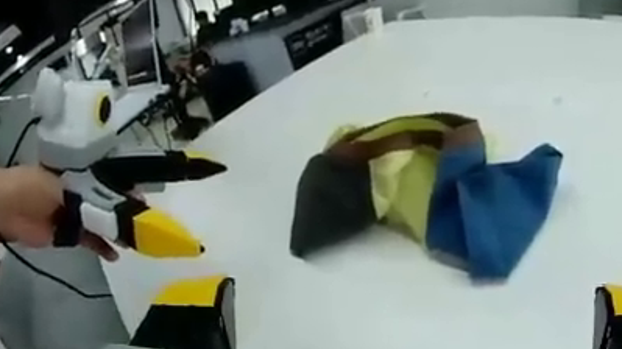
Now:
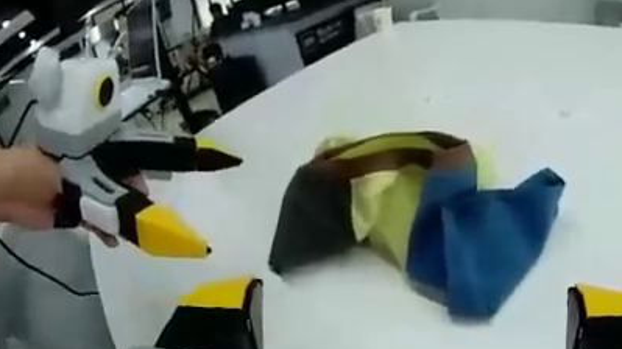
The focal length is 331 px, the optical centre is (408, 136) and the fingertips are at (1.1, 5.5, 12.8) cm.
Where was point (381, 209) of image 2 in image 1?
[399, 187]
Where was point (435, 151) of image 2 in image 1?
[445, 132]
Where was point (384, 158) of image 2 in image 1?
[400, 138]
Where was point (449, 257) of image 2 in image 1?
[466, 226]
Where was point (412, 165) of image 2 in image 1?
[424, 146]
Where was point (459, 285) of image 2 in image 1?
[475, 250]
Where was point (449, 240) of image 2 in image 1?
[465, 211]
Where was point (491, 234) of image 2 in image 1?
[501, 204]
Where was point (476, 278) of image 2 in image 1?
[490, 243]
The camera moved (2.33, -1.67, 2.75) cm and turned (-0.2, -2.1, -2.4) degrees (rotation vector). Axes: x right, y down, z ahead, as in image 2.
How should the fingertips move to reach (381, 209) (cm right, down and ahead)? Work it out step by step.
Same point in image 1: (399, 187)
Lens distortion: small
Without the rotation = (399, 187) rotated by (0.2, 2.1, 2.4) degrees = (409, 186)
Shift in x = 409 − 381 = 28 px
Pixels from centre = 409 − 408 = 1 px
Depth = (focal length × move right − pixels from centre × move ahead) / shift = (331 × 2.33 − 1 × 2.75) / 28 = (771.23 − 2.75) / 28 = 768.48 / 28 = 27.4 cm
Right of the camera = (x − centre x) × depth / focal length = (381 − 408) × 27.4 / 331 = -2.2 cm
Down from the camera = (y − centre y) × depth / focal length = (209 − 136) × 27.4 / 331 = 6.0 cm
Offset = (right, down, depth) − fingertips = (-2.2, 6.0, 27.4) − (1.1, 5.5, 12.8) = (-3.3, 0.5, 14.6) cm
Is that point where the fingertips would close? no
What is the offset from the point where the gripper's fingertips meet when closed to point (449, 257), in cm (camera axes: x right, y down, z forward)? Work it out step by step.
Same point in image 1: (466, 226)
Lens distortion: too large to triangulate
Depth by eye ≈ 23.2 cm
Right of the camera ≈ 3.1 cm
Down from the camera ≈ 9.0 cm
Offset = (right, down, depth) − fingertips = (3.1, 9.0, 23.2) − (1.1, 5.5, 12.8) = (2.0, 3.5, 10.4) cm
Is that point where the fingertips would close? no
